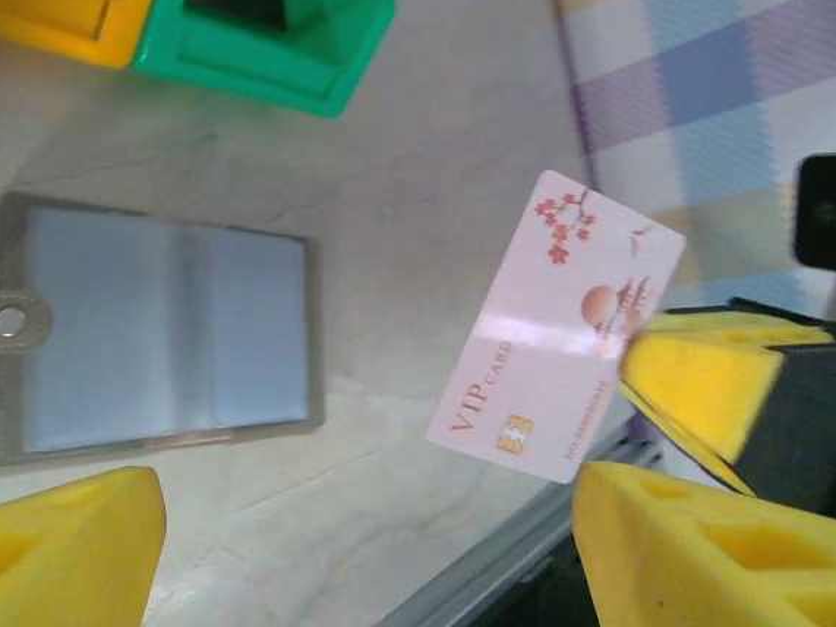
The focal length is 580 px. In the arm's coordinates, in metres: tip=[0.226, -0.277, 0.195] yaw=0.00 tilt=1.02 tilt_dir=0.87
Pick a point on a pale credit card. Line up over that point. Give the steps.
Pale credit card: at (586, 267)
Going straight down, the gripper lands at: (21, 458)
Offset right in the picture ≈ 0.092 m
Offset up in the picture ≈ 0.056 m
Picture right, in the arm's axes = (cos(yaw), sin(yaw)) = (cos(0.00), sin(0.00)) = (1.000, 0.000)
Picture up, in the arm's axes = (-sin(yaw), cos(yaw)) = (0.000, 1.000)
Move = offset right · picture right + offset up · picture up = 0.092 · (1.000, 0.000) + 0.056 · (0.000, 1.000) = (0.092, 0.056) m
Target = tip + move = (0.226, -0.277) + (0.092, 0.056) = (0.318, -0.221) m
Length of the move = √(0.092² + 0.056²) = 0.108 m
Lined up already (within 0.02 m)? 0.108 ≥ 0.02, so no
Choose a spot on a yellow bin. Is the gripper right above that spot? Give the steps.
Yellow bin: at (79, 5)
Going straight down, the gripper lands at: (21, 458)
Offset right in the picture ≈ -0.014 m (measured parallel to the ground, though from here the point appears right of the landing spot)
Offset up in the picture ≈ 0.164 m
Picture right, in the arm's axes = (cos(yaw), sin(yaw)) = (cos(0.00), sin(0.00)) = (1.000, 0.000)
Picture up, in the arm's axes = (-sin(yaw), cos(yaw)) = (0.000, 1.000)
Move = offset right · picture right + offset up · picture up = -0.014 · (1.000, 0.000) + 0.164 · (0.000, 1.000) = (-0.014, 0.164) m
Target = tip + move = (0.226, -0.277) + (-0.014, 0.164) = (0.212, -0.113) m
Length of the move = √((-0.014)² + 0.164²) = 0.165 m
Lined up (within 0.02 m)? 0.165 ≥ 0.02, so no
